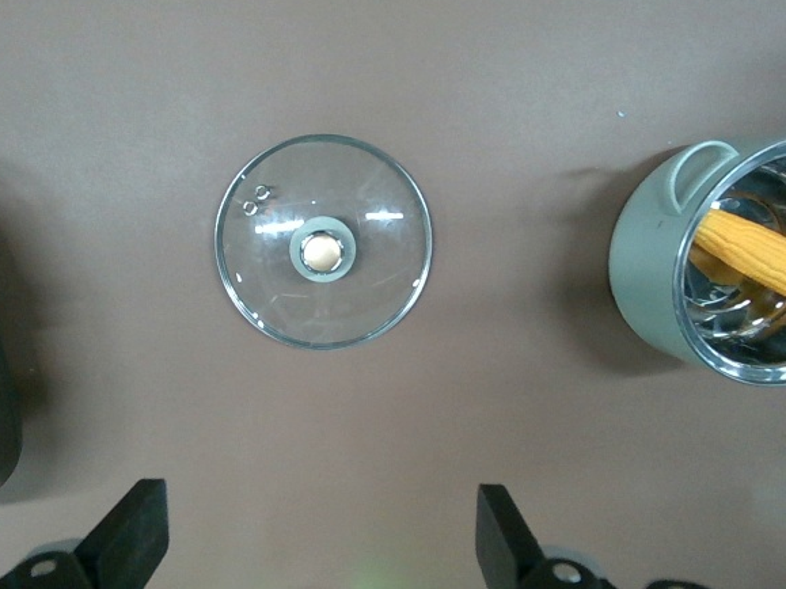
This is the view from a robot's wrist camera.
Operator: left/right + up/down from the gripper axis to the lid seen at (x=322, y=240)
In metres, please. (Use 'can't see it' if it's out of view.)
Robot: 0.024 to the left; 0.103 up
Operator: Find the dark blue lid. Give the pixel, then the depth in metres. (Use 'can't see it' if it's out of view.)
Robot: can't see it
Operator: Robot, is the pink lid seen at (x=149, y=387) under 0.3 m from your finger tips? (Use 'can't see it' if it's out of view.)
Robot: can't see it
